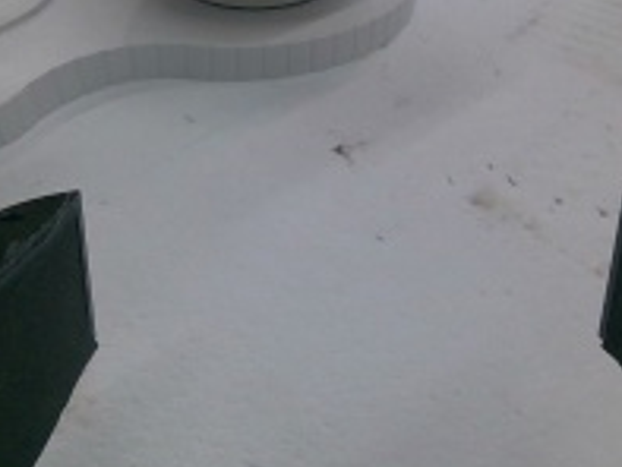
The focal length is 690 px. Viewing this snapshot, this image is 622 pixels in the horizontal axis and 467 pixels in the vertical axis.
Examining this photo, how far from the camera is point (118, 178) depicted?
23.0 centimetres

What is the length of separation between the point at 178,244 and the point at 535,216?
0.12 m

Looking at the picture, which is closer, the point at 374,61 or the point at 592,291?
the point at 592,291

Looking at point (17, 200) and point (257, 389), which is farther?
point (17, 200)

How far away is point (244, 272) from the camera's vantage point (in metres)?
0.20

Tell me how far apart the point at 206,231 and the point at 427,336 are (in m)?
0.07

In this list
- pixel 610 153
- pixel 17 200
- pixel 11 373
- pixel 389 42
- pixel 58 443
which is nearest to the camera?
pixel 11 373

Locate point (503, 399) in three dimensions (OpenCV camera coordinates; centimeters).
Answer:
(4.8, 4.2, 17.5)

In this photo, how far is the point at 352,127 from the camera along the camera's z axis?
0.838ft

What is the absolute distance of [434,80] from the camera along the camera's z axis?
0.28 m

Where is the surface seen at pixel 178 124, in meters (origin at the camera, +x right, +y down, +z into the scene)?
(-0.049, -0.040, 0.252)

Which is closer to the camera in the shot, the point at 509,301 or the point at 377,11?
the point at 509,301

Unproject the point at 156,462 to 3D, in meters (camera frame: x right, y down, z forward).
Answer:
(-0.036, 0.053, 0.158)

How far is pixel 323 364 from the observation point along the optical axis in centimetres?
18.0

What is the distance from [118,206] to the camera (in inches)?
8.65

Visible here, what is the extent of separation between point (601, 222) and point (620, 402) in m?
0.07

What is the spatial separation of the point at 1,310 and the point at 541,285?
16.3cm

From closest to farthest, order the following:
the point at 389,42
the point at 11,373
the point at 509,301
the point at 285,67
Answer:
1. the point at 11,373
2. the point at 509,301
3. the point at 285,67
4. the point at 389,42

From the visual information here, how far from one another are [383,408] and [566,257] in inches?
3.18

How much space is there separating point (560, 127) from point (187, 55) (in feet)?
0.48

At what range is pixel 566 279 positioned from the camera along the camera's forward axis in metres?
0.20

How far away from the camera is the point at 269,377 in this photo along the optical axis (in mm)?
177

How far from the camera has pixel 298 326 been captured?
189 mm
